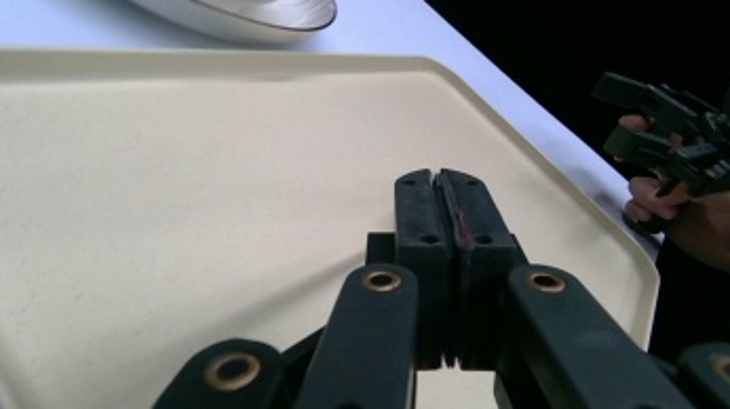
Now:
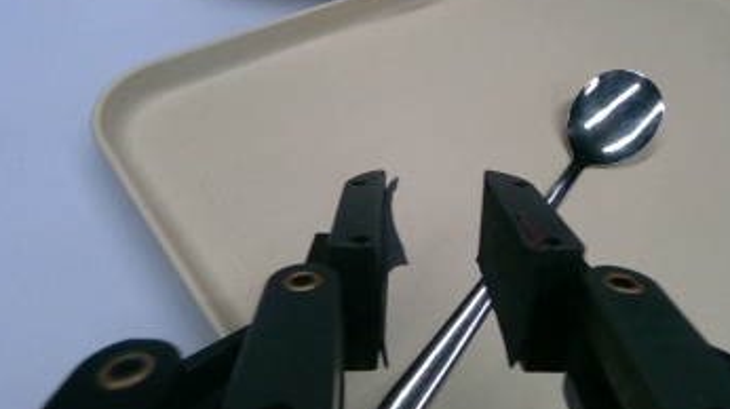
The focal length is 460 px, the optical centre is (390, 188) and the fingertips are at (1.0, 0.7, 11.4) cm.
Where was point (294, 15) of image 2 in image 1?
[153, 50]
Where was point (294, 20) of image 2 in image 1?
[151, 54]
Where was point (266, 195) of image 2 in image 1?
[82, 229]
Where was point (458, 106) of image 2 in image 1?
[300, 179]
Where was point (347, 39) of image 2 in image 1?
[202, 89]
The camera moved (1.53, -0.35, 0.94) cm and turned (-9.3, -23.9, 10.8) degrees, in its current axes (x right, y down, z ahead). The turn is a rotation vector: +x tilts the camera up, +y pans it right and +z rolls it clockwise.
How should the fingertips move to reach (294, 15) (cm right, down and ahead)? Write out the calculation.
Match in image 1: (153, 50)
Lens distortion: small
Without the rotation = (153, 50) rotated by (9.3, 23.9, -10.8) degrees = (330, 14)
Parallax in x = 330 - 294 = 36 px
Pixels from centre = 330 - 390 = -60 px
Depth = (focal length * move right - pixels from centre * move ahead) / parallax = (460 * 1.53 - (-60) * 0.94) / 36 = (703.8 - (-56.4)) / 36 = 760.2 / 36 = 21.1 cm
Right of the camera = (x - centre x) * depth / focal length = (294 - 390) * 21.1 / 460 = -4.4 cm
Down from the camera = (y - centre y) * depth / focal length = (15 - 188) * 21.1 / 460 = -7.9 cm
From the fingertips = (right, down, depth) - fingertips = (-4.4, -7.9, 21.1) - (1.0, 0.7, 11.4) = (-5.4, -8.6, 9.7) cm
Between the fingers? no
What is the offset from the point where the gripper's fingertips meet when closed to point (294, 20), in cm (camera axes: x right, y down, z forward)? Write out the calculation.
Match in image 1: (151, 54)
Lens distortion: small
Without the rotation = (151, 54) rotated by (9.3, 23.9, -10.8) degrees = (329, 18)
Parallax in x = 329 - 294 = 35 px
Pixels from centre = 329 - 390 = -61 px
Depth = (focal length * move right - pixels from centre * move ahead) / parallax = (460 * 1.53 - (-61) * 0.94) / 35 = (703.8 - (-57.34)) / 35 = 761.14 / 35 = 21.7 cm
Right of the camera = (x - centre x) * depth / focal length = (294 - 390) * 21.7 / 460 = -4.5 cm
Down from the camera = (y - centre y) * depth / focal length = (20 - 188) * 21.7 / 460 = -7.9 cm
From the fingertips = (right, down, depth) - fingertips = (-4.5, -7.9, 21.7) - (1.0, 0.7, 11.4) = (-5.5, -8.6, 10.3) cm
Between the fingers? no
